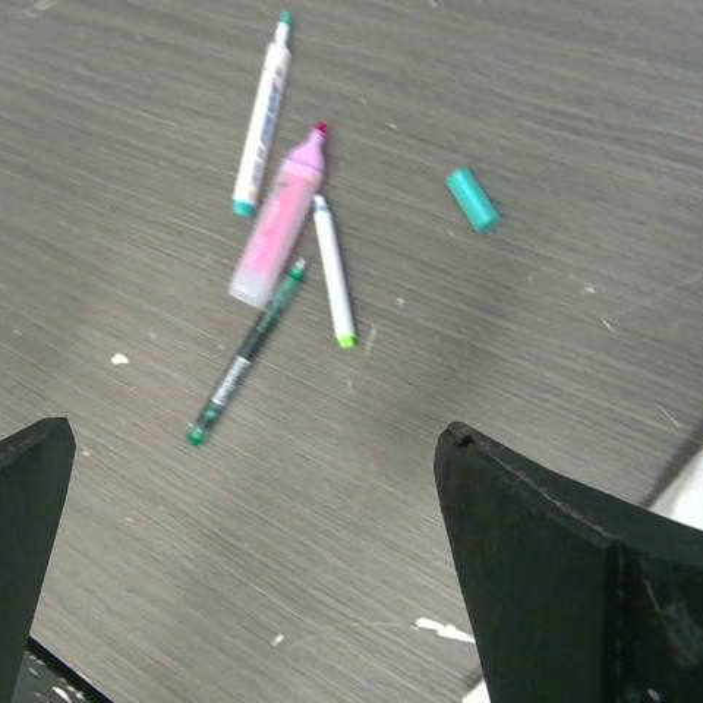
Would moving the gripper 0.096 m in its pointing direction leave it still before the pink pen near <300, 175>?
Yep.
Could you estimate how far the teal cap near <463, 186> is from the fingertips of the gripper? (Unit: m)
0.211 m.
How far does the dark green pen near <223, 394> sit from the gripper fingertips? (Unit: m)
0.203 m.
